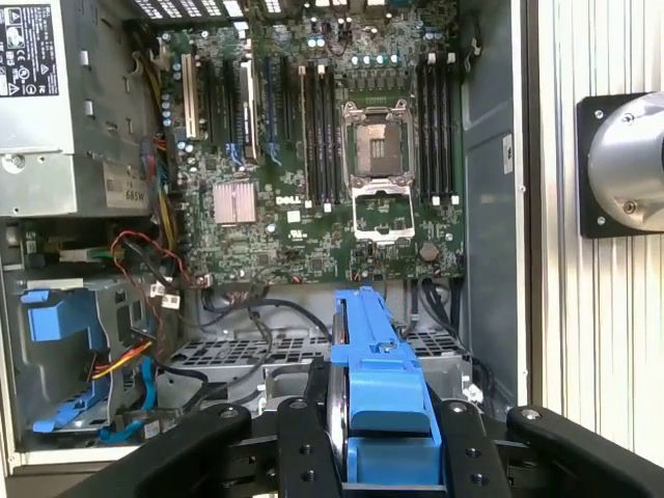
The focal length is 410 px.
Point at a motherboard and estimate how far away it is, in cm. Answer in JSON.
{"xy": [311, 157], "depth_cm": 44.3}
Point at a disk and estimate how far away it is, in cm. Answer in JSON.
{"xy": [378, 393], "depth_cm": 9.9}
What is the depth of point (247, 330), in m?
0.472
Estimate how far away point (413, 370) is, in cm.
10.7
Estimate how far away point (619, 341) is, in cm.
48.9
